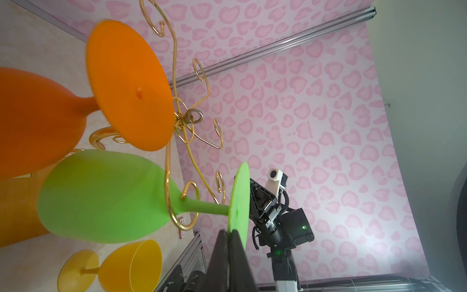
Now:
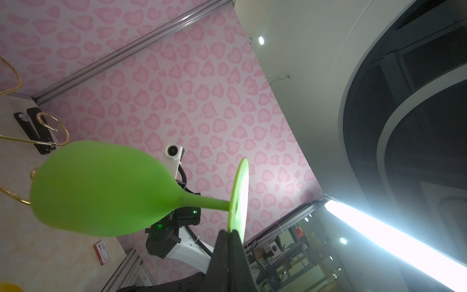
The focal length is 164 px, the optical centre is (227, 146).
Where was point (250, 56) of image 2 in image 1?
[372, 83]
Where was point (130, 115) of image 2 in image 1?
[228, 115]
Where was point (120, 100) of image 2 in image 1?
[224, 101]
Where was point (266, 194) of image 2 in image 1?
[346, 241]
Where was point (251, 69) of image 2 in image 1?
[369, 97]
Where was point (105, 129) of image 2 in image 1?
[205, 122]
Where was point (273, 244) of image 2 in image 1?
out of view
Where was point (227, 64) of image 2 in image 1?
[340, 86]
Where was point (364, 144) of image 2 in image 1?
out of view
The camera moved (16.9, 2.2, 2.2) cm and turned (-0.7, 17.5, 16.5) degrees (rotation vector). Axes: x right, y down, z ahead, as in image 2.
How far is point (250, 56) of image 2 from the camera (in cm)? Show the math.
Same point in image 1: (372, 83)
Lens distortion: small, but non-square pixels can throw off triangulation
Depth ≈ 79.7 cm
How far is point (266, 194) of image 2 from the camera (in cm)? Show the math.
Same point in image 1: (346, 241)
Lens distortion: small, but non-square pixels can throw off triangulation
Depth ≈ 83.1 cm
